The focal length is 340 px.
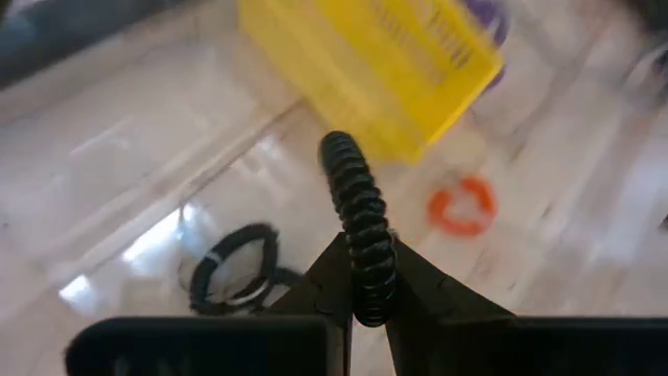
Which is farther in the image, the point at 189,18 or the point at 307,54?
the point at 189,18

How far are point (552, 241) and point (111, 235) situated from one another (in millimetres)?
328

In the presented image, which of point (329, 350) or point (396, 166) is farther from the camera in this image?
point (396, 166)

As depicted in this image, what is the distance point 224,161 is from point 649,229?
1.377 feet

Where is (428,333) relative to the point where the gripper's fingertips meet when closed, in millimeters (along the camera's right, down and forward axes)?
(7, 7, -48)

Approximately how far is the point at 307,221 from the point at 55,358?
141mm

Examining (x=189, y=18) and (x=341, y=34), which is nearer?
(x=189, y=18)

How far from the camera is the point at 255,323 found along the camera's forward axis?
3.5cm

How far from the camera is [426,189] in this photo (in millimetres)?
254

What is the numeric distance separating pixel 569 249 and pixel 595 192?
0.07 m

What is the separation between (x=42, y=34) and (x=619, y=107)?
0.51 metres

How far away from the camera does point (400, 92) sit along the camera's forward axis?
26.1 centimetres

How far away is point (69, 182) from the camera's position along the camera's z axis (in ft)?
0.57

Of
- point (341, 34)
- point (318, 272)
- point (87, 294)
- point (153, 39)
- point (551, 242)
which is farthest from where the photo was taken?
point (551, 242)

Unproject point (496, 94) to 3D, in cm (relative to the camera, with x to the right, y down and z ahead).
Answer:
(14.4, -8.7, 30.3)

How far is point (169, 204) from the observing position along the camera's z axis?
0.618ft

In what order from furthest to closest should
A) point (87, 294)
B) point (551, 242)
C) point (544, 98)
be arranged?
point (544, 98) > point (551, 242) > point (87, 294)

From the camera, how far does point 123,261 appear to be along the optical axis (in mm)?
175

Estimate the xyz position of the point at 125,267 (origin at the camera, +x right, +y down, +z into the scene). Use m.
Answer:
(-0.110, 0.040, 0.175)

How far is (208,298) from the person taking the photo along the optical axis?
0.18 m

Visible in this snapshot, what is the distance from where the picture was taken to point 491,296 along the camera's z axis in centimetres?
25.6

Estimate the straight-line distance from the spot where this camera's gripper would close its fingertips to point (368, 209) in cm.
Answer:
3.3

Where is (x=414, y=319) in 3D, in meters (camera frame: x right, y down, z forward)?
(0.016, 0.026, 0.068)

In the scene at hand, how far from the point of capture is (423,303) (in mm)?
64

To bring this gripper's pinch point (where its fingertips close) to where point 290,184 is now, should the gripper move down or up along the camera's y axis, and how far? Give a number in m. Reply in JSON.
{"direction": "up", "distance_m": 0.023}

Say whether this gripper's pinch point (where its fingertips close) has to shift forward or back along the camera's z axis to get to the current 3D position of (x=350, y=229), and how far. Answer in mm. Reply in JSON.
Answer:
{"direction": "back", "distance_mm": 29}

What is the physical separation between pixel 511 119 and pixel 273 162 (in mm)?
222
